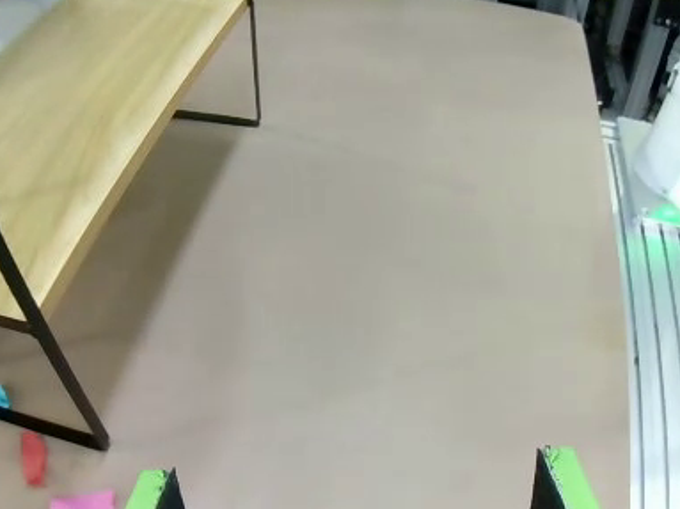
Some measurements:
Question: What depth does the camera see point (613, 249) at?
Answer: 23.5 in.

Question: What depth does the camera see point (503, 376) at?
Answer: 19.6 in.

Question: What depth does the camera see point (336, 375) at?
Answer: 19.4 in.

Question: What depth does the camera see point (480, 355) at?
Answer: 20.1 in.

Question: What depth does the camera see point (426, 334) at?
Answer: 20.6 in.

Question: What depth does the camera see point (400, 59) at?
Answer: 31.8 in.

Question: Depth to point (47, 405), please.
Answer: 18.2 in.

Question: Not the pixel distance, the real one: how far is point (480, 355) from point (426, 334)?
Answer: 1.9 in.

